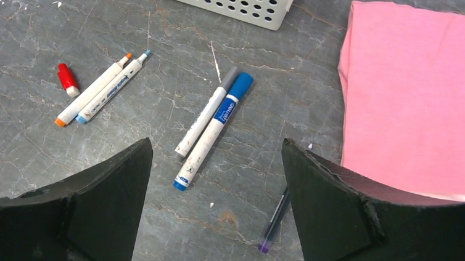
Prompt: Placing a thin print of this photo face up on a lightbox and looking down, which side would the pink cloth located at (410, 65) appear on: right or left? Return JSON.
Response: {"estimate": "right"}

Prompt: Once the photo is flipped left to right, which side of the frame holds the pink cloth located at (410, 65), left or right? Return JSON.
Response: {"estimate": "left"}

